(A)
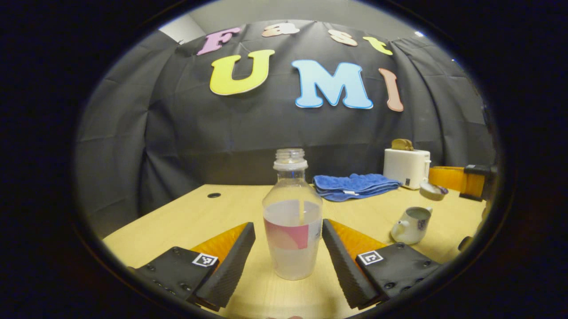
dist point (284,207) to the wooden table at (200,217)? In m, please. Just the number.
0.365
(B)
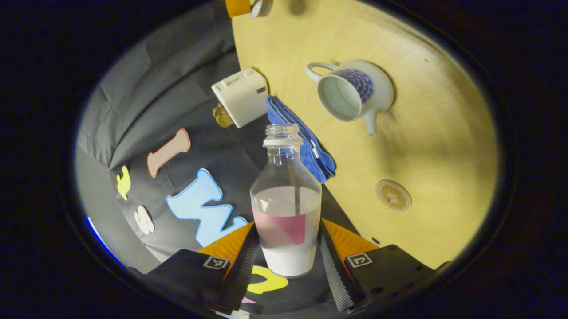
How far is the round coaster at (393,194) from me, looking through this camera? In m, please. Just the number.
0.240
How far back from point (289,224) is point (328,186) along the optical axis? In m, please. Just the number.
0.470
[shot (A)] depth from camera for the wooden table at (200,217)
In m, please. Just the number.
0.338
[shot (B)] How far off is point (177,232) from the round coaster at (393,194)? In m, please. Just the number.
0.866
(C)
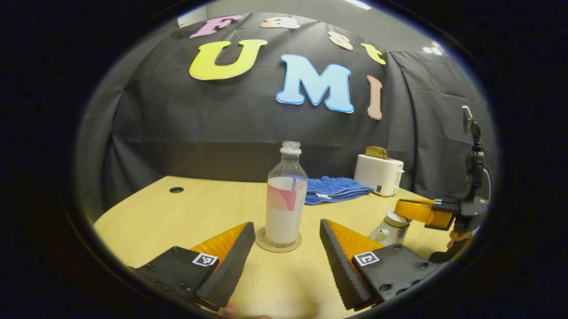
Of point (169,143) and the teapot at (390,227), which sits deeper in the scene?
point (169,143)
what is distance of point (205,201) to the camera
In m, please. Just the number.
0.371
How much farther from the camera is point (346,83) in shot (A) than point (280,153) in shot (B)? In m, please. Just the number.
0.437
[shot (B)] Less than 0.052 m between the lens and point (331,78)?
No
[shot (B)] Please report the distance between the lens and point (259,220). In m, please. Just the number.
0.107
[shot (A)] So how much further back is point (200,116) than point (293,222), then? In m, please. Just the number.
0.470
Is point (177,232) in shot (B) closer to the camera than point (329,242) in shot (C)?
No
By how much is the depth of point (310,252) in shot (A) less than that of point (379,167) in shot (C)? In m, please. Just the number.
0.397
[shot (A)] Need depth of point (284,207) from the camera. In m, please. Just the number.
0.115
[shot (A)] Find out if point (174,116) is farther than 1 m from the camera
No
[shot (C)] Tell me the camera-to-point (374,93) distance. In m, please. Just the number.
0.618
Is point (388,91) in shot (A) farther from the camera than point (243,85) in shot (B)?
Yes
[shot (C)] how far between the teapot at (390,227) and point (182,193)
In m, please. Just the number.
0.591
